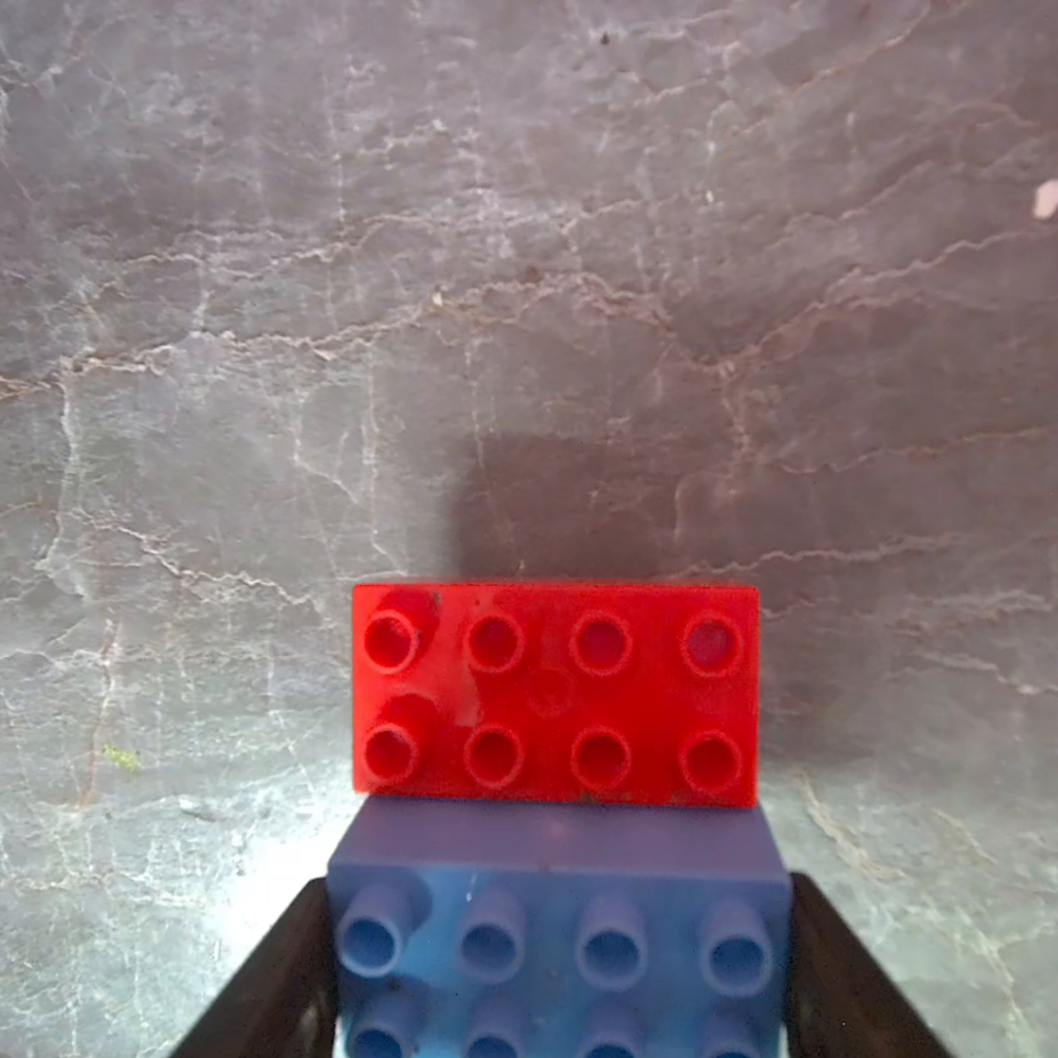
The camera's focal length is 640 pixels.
**Question:** Estimate the red lego brick near (525, 693)'s real width, not how big it looks in the image. I need it in centimeters.
**Answer:** Approximately 3.1cm.

**Question:** Whats the length of the red lego brick near (525, 693)
I need it in centimeters.
**Answer:** Approximately 6.3cm.

**Question:** From the blue lego brick near (550, 938), how far is the red lego brick near (525, 693), in centimeters?
**Answer:** Approximately 3.1cm.

